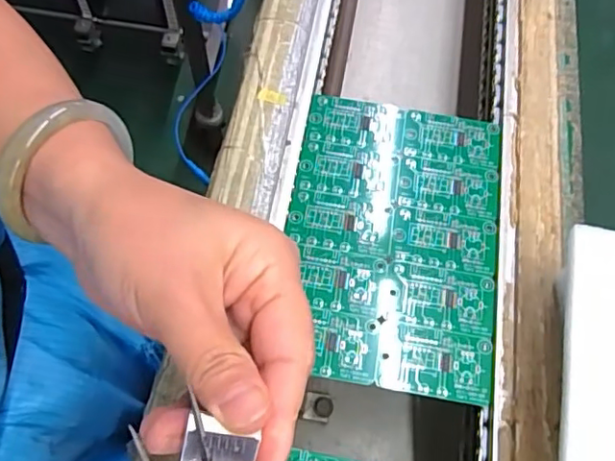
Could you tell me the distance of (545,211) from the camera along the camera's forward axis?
0.344 m

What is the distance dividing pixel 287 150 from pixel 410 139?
0.081m

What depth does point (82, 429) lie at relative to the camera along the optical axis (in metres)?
0.414

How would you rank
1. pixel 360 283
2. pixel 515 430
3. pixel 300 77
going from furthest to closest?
pixel 300 77 → pixel 360 283 → pixel 515 430

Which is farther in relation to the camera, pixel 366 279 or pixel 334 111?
pixel 334 111

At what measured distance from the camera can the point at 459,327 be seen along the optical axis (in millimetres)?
322

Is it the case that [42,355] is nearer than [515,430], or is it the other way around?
[515,430]

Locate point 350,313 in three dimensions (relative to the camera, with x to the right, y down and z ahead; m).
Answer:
(0.024, 0.046, 0.322)

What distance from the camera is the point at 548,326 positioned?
31.3cm

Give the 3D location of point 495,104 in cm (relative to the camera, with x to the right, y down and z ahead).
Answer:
(12.8, -8.6, 39.5)

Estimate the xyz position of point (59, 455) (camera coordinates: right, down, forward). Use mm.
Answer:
(-172, 156, 400)

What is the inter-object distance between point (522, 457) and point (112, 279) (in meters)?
0.216

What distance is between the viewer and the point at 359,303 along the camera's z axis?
0.325m

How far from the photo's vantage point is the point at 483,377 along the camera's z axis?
1.021 feet

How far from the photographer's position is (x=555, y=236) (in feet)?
1.108

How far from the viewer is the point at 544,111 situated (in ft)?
1.231

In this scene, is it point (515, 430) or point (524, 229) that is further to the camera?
point (524, 229)

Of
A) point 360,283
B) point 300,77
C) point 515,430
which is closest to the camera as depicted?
point 515,430

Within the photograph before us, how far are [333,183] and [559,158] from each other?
141mm

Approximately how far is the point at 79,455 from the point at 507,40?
0.428 metres

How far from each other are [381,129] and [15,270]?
265mm

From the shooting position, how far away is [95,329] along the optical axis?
439 millimetres

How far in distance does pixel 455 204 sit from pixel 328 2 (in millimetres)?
180
